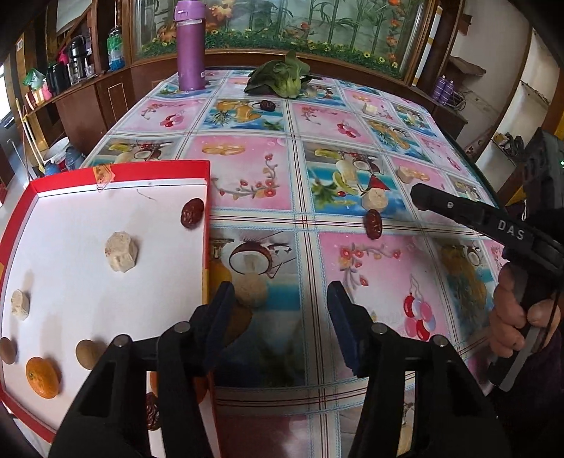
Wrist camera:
**Which is the far one, the date at pixel (191, 212) or the bok choy at pixel (282, 79)?
A: the date B: the bok choy**
B: the bok choy

**Measure the straight-line distance from the bok choy at pixel (282, 79) to the point at (241, 132).
A: 17.4cm B: 4.2cm C: 8.5cm**
A: 17.4cm

**What's the distance between the point at (235, 381) and the date at pixel (191, 212)?
A: 28.0cm B: 13.1cm**
B: 13.1cm

**i need the depth for the point at (135, 153)
A: 43.1cm B: 22.9cm C: 6.4cm D: 12.1cm**
B: 22.9cm

**Measure how far the point at (165, 153) and the point at (135, 153) are from each other.
A: 4.8cm B: 3.3cm**
A: 4.8cm

**How much distance separates the camera from the point at (213, 142)?
A: 25.4cm B: 36.1cm**
A: 25.4cm

**I'm wondering how far the point at (213, 142) is from the point at (297, 338).
A: 5.4cm B: 11.5cm C: 24.2cm D: 2.6cm**
C: 24.2cm

**The point at (379, 128) closer than the point at (241, 132)?
A: No B: Yes**
A: No

